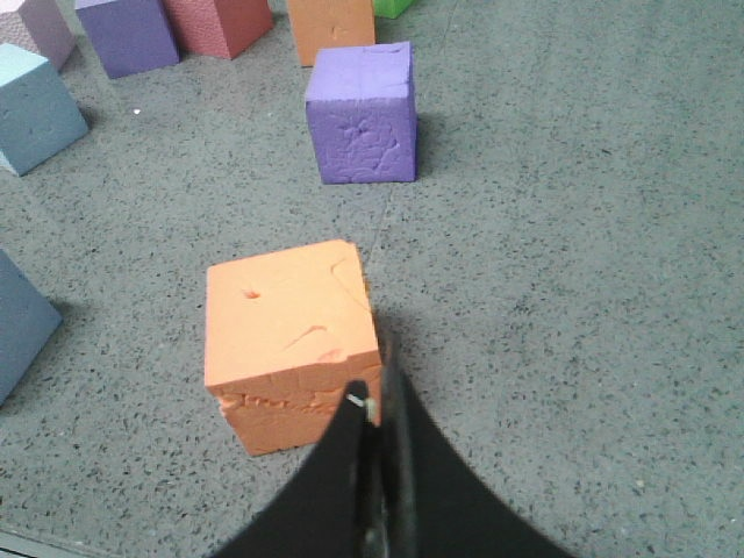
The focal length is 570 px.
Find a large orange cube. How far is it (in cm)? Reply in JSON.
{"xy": [291, 328], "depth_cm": 21.5}
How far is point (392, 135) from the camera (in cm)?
32.9
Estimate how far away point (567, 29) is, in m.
0.46
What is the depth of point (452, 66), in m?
0.44
